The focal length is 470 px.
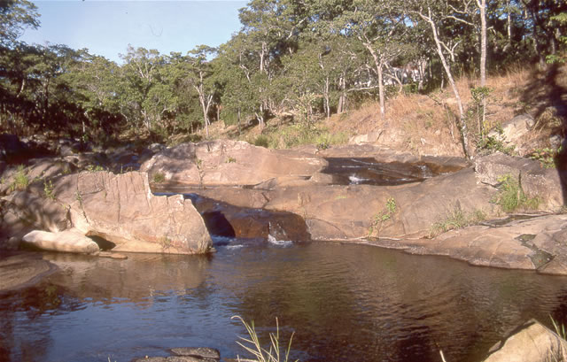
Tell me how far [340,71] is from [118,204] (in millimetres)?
21735

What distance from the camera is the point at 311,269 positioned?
10516mm

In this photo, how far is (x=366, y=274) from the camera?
10070 millimetres

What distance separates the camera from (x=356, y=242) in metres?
12.9

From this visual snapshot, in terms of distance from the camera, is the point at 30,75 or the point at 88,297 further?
the point at 30,75

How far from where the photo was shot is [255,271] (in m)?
10.5

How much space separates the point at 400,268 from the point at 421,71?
2804 centimetres

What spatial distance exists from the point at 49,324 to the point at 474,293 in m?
7.44

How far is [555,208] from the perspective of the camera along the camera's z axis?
483 inches

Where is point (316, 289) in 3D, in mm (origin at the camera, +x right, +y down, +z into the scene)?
(644, 2113, 9102)

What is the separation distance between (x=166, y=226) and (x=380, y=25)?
23962mm

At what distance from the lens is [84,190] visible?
12.9 metres

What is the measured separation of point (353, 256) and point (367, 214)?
2318mm

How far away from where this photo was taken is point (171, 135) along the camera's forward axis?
4288 centimetres

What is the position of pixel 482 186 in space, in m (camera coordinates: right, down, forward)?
(5.69, 0.15, 13.42)

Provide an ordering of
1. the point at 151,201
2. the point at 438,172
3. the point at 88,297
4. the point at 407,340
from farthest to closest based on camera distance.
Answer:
the point at 438,172 → the point at 151,201 → the point at 88,297 → the point at 407,340

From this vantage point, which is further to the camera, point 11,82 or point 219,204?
point 11,82

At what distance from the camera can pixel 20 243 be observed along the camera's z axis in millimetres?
11844

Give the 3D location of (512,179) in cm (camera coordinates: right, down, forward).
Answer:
(638, -5, 1307)

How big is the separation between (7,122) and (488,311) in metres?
38.7

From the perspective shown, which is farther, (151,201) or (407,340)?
(151,201)

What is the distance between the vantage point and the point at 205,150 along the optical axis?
21.6 m

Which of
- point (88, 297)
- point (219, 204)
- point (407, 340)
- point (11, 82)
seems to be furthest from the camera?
point (11, 82)
